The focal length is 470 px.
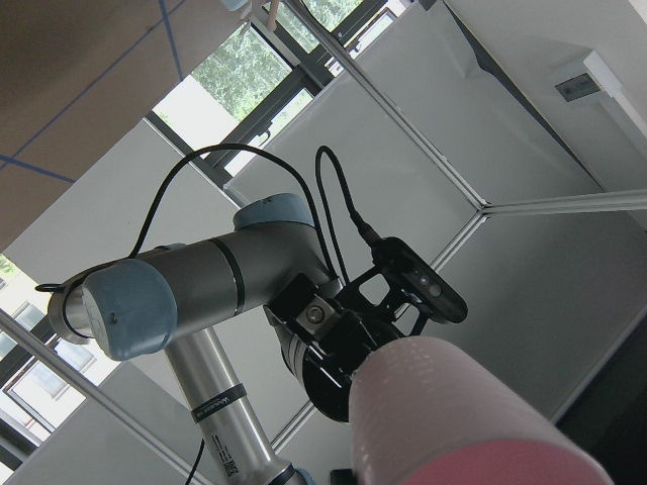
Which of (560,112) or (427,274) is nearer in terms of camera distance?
(427,274)

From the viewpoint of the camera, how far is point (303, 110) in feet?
8.751

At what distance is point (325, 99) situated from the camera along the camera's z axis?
8.794 feet

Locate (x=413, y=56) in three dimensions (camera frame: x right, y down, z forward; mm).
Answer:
(546, -1151, 2859)

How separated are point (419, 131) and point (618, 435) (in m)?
2.380

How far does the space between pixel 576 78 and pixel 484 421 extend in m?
2.807

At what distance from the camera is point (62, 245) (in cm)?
226.1

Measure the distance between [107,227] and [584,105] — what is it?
2.595 meters

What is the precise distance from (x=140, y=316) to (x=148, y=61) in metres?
0.807

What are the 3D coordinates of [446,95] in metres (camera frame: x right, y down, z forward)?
(0.752, -0.923, 2.897)

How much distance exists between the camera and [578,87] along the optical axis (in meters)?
2.487

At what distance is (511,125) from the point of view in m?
2.976

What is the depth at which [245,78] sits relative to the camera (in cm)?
274.7

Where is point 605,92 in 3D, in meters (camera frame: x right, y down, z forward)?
(1.419, -0.773, 2.367)

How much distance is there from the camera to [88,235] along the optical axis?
228.4 cm

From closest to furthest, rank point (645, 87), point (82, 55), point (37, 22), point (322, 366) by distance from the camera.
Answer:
point (322, 366) → point (37, 22) → point (82, 55) → point (645, 87)

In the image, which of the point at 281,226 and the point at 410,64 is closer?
the point at 281,226

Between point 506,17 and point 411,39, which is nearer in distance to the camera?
point 506,17

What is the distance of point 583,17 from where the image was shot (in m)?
2.219

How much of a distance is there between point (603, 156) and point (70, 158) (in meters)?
2.912

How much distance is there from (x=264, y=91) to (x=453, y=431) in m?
2.840

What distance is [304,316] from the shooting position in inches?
14.81

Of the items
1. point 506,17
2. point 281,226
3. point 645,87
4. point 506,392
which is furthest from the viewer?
point 506,17
